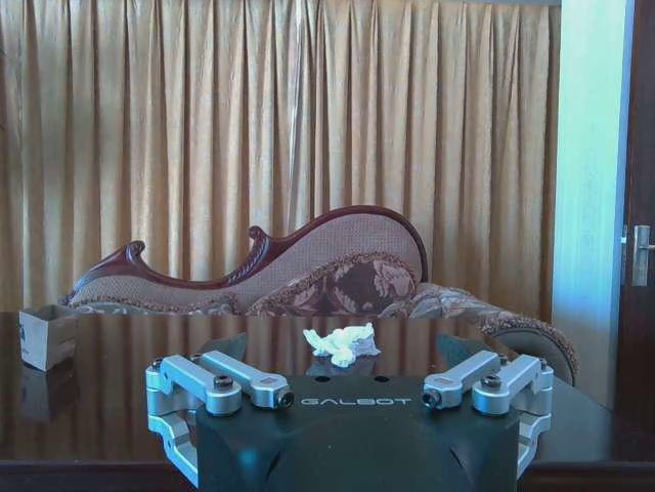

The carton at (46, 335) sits 0.42 m from the camera.
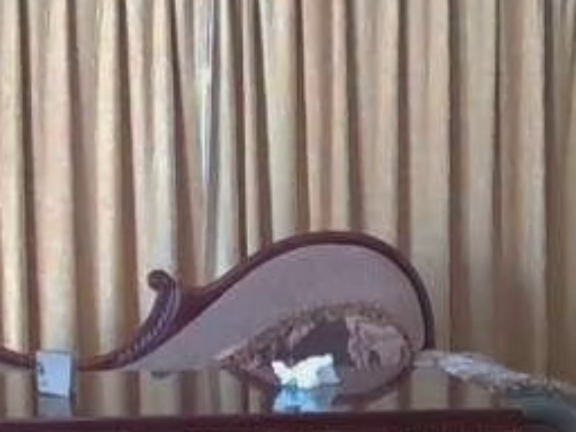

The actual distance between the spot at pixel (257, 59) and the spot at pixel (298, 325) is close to 1.22 m.
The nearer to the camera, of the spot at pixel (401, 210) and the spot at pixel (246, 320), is the spot at pixel (246, 320).
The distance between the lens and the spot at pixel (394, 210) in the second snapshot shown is 3.21 m.
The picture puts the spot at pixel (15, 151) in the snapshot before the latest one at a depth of 2.29 m.
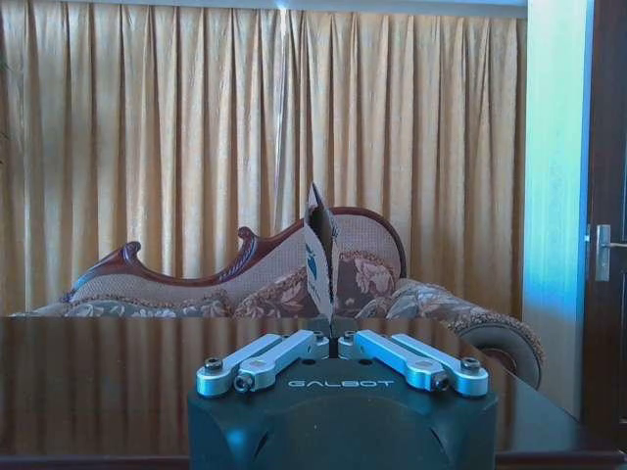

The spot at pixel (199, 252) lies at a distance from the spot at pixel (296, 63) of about 1.34 m.
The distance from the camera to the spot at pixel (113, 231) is 2.39 m.
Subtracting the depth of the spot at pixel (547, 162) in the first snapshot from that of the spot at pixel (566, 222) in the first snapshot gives -0.46 m.
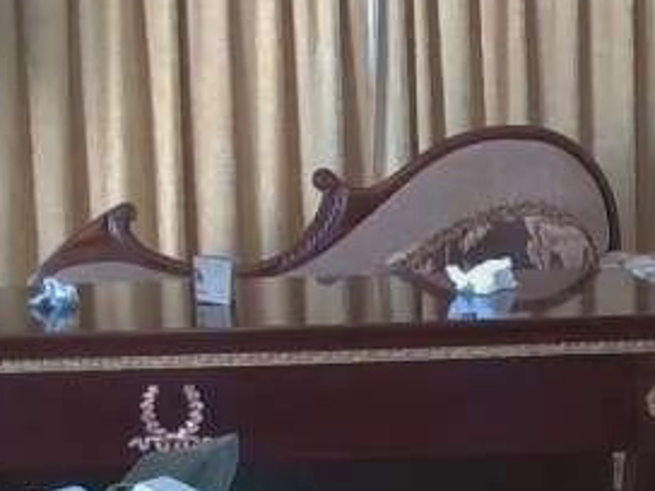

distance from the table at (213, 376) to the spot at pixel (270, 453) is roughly 0.10 m
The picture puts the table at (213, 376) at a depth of 1.03 m.
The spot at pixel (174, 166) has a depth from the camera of 3.15 m.
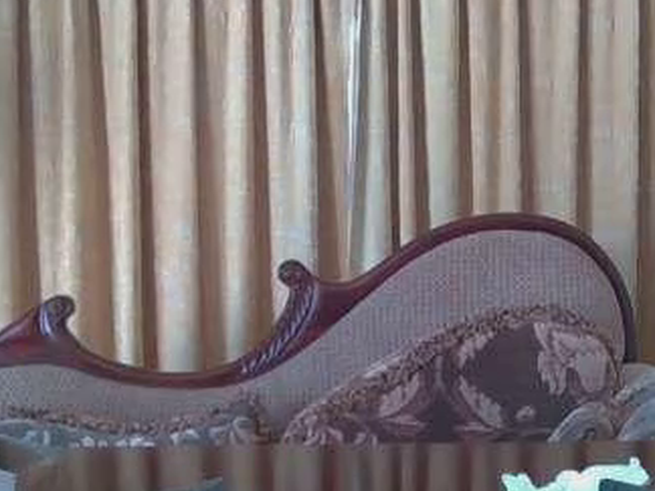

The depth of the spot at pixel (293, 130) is 2.38 m.
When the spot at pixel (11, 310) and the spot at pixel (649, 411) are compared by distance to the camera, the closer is the spot at pixel (649, 411).
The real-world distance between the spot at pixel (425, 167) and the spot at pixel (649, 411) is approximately 1.38 m.
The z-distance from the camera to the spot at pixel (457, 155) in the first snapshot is 2.42 m.
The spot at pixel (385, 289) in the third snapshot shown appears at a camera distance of 1.64 m.
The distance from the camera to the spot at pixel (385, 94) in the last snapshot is 2.39 m.
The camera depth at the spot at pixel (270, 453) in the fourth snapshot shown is 1.03 m.
